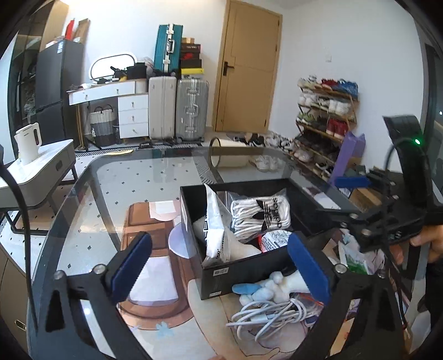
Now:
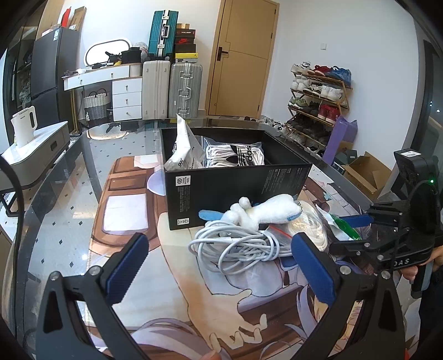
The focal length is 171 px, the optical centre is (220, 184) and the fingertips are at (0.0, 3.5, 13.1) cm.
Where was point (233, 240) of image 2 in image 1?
[268, 318]
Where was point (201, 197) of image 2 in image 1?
[234, 274]
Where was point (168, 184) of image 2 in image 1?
[205, 274]
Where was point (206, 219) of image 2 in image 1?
[239, 293]
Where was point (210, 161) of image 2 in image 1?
[236, 220]
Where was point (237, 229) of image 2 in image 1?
[272, 307]
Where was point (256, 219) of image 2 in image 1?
[287, 291]
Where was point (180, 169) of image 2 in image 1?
[218, 262]
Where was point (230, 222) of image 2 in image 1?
[265, 299]
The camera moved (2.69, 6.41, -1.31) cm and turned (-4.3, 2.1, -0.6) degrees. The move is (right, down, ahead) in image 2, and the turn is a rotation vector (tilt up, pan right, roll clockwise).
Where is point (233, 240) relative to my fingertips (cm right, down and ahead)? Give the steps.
Same point in image 1: (268, 318)
Lens distortion: too large to triangulate
Depth by eye: about 13.3 cm
Right of the camera = (x - centre x) * depth / focal length = (233 - 220) * 13.3 / 171 = 1.0 cm
Down from the camera = (y - centre y) * depth / focal length = (240 - 184) * 13.3 / 171 = 4.4 cm
Offset = (right, down, depth) - fingertips = (1.0, 4.4, 13.3) - (0.0, 3.5, 13.1) = (1.0, 0.9, 0.2) cm
Would the fingertips close on that exact spot? maybe
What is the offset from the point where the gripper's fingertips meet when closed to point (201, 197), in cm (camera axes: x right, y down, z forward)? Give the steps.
Same point in image 1: (234, 274)
Lens distortion: too large to triangulate
Depth by eye: about 16.2 cm
Right of the camera = (x - centre x) * depth / focal length = (201 - 220) * 16.2 / 171 = -1.8 cm
Down from the camera = (y - centre y) * depth / focal length = (197 - 184) * 16.2 / 171 = 1.2 cm
Offset = (right, down, depth) - fingertips = (-1.8, 1.2, 16.2) - (0.0, 3.5, 13.1) = (-1.8, -2.3, 3.1) cm
Would the fingertips close on that exact spot? no
